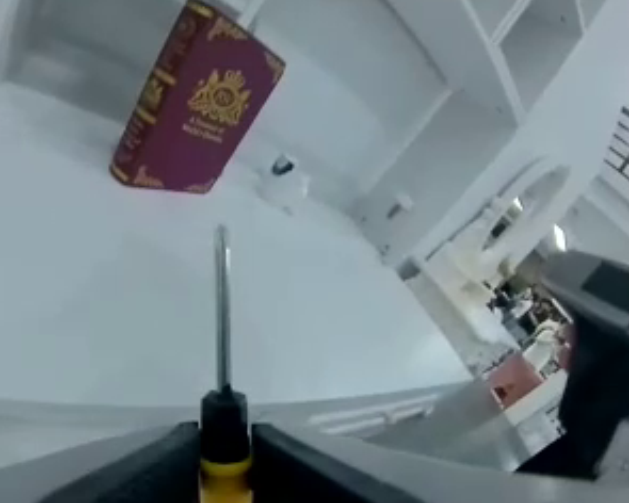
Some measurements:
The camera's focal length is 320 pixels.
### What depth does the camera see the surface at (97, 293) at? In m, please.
0.209

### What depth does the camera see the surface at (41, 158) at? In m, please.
0.265

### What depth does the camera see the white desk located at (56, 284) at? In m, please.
0.185

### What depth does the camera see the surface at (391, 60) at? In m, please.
0.799

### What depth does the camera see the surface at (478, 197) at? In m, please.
1.480

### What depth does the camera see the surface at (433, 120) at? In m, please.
0.984

